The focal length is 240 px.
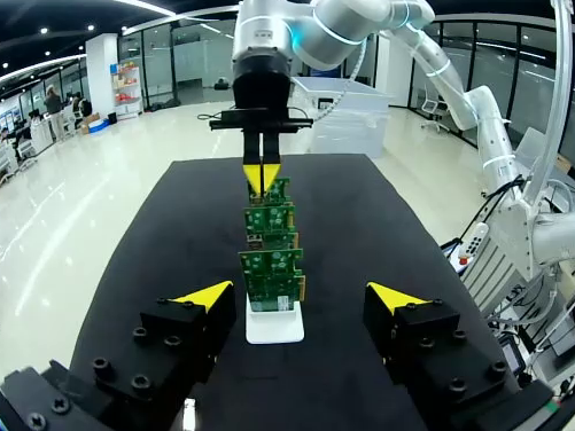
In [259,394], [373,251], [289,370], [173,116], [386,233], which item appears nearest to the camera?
[259,394]

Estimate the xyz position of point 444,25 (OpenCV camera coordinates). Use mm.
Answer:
(3099, -3778, 2916)

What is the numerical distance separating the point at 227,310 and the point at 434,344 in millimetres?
88

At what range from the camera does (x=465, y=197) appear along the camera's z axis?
6.744 feet

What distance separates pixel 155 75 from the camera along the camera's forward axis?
4463 millimetres

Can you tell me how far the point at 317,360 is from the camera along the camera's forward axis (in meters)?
0.277

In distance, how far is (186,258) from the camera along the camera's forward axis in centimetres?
42.7

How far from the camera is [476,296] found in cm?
59.8

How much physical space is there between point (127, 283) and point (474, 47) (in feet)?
16.945

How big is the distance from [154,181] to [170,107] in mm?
3830

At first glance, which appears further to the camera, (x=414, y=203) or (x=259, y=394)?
(x=414, y=203)

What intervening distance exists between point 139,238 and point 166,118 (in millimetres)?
5044

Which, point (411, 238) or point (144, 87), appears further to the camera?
point (144, 87)

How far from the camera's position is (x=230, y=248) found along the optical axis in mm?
454

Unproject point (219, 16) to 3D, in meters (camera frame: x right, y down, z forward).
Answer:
(-1.680, -4.473, 3.972)

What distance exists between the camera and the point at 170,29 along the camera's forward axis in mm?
3921

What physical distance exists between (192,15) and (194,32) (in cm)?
47.2

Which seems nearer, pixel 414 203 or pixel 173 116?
pixel 414 203

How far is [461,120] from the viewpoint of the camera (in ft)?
1.986

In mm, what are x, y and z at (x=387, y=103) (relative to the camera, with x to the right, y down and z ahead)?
(1089, -1225, 2292)

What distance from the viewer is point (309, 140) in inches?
99.61

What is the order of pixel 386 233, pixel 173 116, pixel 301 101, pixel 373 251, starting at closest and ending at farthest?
pixel 373 251, pixel 386 233, pixel 301 101, pixel 173 116

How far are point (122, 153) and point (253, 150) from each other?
3.789 meters
